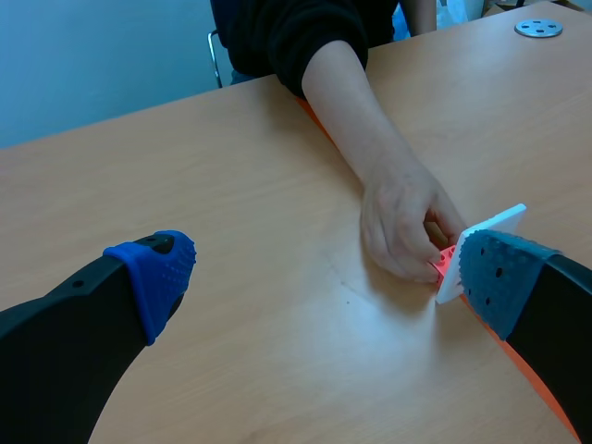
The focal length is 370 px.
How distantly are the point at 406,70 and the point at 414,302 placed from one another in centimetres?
42.7

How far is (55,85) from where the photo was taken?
786 mm

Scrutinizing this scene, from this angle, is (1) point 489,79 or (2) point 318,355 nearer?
(2) point 318,355

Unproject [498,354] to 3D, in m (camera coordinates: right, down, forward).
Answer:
(0.154, 0.098, 0.279)

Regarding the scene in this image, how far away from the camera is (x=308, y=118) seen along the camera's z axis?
1.690ft

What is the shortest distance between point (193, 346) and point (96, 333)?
0.244m

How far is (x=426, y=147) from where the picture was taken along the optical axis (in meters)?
0.452

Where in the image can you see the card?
(490,225)

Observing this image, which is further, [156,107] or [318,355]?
[156,107]

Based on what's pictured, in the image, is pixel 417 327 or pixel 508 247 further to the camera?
pixel 417 327

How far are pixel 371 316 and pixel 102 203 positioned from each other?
336mm

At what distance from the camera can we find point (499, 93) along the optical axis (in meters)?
0.521

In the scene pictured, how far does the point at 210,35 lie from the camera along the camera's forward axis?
92.2 centimetres

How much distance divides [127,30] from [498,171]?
845 millimetres

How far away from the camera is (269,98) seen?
0.561 meters

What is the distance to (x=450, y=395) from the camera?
0.263 metres

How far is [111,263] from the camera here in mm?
84

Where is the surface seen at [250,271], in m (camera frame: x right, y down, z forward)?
(-0.047, 0.041, 0.349)
